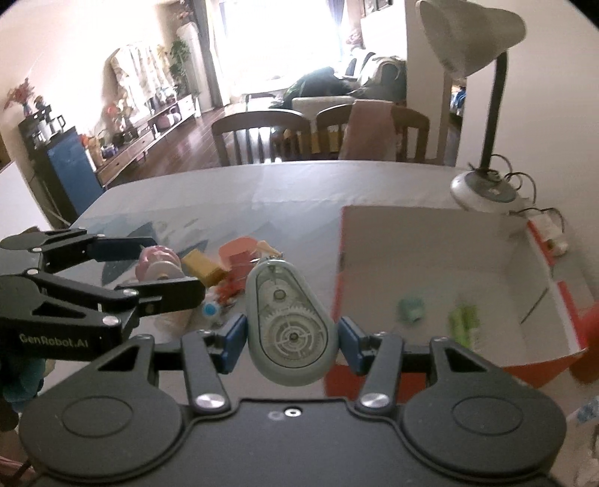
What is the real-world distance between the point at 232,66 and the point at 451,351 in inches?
213.82

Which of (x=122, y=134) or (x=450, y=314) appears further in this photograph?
(x=122, y=134)

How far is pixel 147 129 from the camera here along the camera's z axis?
3052 mm

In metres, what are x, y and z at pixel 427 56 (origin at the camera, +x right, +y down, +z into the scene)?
(0.965, -1.436, 1.461)

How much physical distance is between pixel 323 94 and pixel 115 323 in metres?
2.32

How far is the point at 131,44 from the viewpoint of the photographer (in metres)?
2.52

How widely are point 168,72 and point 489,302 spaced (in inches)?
192.71

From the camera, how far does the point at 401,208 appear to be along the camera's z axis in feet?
1.09

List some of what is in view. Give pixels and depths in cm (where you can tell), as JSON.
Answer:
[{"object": "pink-red cup", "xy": [236, 251]}, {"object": "open red box", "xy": [499, 287], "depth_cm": 34.0}, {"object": "grey correction-tape dispenser", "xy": [290, 330], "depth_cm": 13.3}, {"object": "yellow block", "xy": [206, 266], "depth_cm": 40.8}]

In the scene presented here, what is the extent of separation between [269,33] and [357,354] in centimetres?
524.5

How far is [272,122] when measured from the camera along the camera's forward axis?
40.88 inches

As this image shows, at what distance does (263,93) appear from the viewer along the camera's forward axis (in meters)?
3.13

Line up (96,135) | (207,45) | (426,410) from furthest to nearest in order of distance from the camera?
(207,45)
(96,135)
(426,410)

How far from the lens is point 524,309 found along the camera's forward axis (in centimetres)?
28.5

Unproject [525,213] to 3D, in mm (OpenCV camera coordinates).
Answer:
(489, -87, 433)

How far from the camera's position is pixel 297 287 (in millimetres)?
148

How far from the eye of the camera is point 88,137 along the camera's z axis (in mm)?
2245

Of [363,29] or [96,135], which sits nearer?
[96,135]
